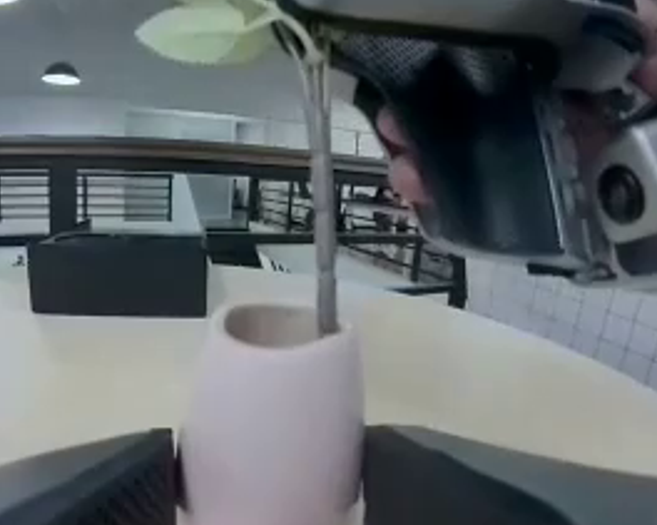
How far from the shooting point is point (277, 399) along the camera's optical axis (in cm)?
8.4

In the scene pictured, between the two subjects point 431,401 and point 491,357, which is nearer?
point 431,401

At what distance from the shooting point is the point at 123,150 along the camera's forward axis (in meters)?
0.73

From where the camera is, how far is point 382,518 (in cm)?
9.0

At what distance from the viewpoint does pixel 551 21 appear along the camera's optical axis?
0.294 feet

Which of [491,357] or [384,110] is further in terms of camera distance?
[491,357]

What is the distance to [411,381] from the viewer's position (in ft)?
1.08

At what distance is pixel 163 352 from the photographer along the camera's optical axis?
0.33 metres

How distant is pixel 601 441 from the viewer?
251 millimetres

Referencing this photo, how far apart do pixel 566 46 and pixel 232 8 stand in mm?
106

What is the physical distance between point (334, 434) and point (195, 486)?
0.04m

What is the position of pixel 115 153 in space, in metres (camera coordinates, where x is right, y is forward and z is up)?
(-0.465, 0.728, 0.245)

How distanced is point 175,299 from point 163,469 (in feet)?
1.16

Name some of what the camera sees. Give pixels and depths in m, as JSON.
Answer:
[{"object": "vase", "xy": [274, 456], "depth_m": 0.084}]

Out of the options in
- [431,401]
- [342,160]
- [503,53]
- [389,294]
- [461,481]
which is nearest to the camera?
[461,481]

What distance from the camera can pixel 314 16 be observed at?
0.10 meters

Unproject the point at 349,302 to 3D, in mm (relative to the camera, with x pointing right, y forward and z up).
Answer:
(30, 531, -56)

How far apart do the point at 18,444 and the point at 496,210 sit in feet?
0.92
